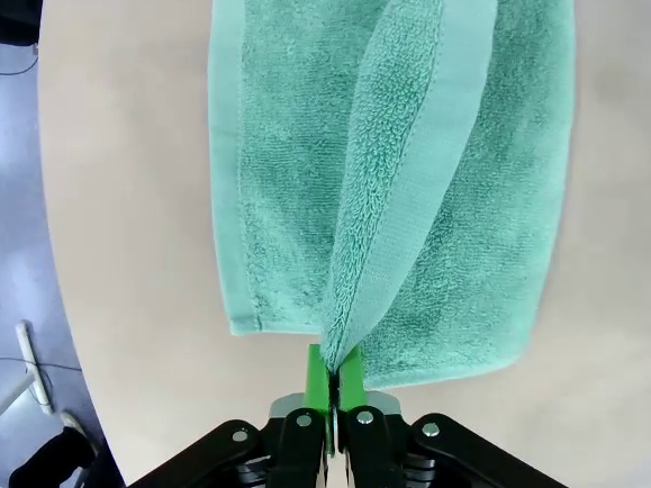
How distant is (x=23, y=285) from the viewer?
133.4 cm

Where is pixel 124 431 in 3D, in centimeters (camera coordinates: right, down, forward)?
(-16.6, 15.1, 28.1)

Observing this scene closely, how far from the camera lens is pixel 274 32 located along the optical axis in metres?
0.180

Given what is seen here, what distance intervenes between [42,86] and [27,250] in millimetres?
1452

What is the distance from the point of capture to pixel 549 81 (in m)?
0.167

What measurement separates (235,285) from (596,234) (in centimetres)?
20.8

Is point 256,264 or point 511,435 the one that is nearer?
point 256,264

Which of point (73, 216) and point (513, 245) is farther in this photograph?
point (73, 216)

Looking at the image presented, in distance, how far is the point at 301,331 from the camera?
23.1 centimetres

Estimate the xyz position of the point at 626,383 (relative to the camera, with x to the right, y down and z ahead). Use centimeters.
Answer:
(21.7, 9.9, 22.5)

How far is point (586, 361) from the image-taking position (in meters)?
0.222

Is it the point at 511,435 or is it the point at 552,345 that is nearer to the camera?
the point at 552,345

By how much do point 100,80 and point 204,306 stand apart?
0.149 m

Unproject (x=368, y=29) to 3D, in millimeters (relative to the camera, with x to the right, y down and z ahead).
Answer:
(20, -103, 178)

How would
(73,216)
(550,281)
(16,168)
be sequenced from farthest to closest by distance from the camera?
1. (16,168)
2. (73,216)
3. (550,281)

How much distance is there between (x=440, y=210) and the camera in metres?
0.187

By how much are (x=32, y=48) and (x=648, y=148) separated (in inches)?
62.99

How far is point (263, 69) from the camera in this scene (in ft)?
0.614

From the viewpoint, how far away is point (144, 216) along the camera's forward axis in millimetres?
221

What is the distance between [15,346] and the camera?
4.780 feet

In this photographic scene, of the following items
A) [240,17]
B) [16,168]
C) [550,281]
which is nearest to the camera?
[240,17]

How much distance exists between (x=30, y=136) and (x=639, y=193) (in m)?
1.580

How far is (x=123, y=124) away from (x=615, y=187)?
279mm
